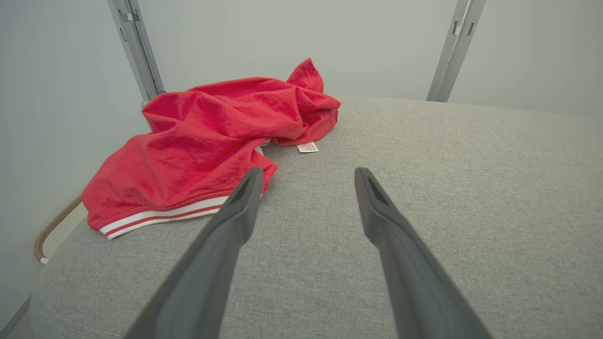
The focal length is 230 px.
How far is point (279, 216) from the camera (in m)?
0.237
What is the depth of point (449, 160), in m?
0.300
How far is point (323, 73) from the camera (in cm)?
77.6
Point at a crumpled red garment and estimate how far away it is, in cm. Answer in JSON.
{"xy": [202, 145], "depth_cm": 23.7}
